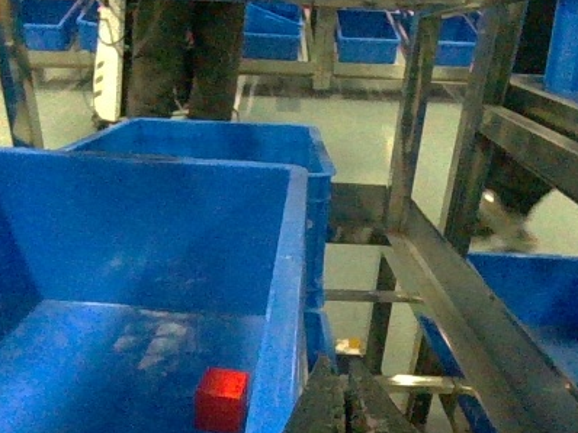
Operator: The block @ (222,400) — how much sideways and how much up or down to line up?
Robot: Left: 61 millimetres, down: 261 millimetres.
